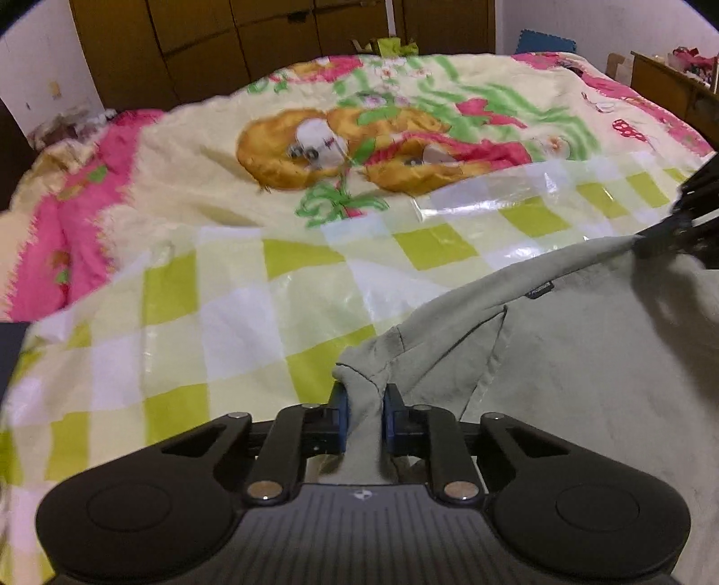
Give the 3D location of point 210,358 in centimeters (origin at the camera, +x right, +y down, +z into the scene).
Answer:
(-9.7, 3.1, 19.9)

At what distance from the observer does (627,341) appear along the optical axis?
16.4cm

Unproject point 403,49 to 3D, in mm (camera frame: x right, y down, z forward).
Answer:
(229, -1421, 1399)

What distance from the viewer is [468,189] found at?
0.995 ft

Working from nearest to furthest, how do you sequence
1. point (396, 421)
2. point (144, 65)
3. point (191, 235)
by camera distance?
point (396, 421), point (191, 235), point (144, 65)

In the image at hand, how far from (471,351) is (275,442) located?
0.390 feet

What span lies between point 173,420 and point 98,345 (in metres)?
0.109

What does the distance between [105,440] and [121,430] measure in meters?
0.017

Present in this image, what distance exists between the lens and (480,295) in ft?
0.601

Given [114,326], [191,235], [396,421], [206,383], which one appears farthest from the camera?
[191,235]

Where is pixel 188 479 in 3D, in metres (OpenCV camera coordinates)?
(-0.036, 0.035, 0.056)

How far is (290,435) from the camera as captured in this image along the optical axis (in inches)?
3.26

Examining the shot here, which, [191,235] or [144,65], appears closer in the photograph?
[191,235]

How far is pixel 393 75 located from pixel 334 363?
0.662 m

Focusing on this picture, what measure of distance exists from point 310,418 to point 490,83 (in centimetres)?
73.2

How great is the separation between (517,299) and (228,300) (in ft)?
0.622

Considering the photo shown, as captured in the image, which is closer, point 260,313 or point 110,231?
point 260,313

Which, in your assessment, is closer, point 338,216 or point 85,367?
point 85,367

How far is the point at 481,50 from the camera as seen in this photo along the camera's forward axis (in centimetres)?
203.8

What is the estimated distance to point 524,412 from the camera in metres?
0.148

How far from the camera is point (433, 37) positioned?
190.0 centimetres

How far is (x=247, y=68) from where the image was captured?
1.401m

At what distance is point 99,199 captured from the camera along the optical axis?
1.171 feet
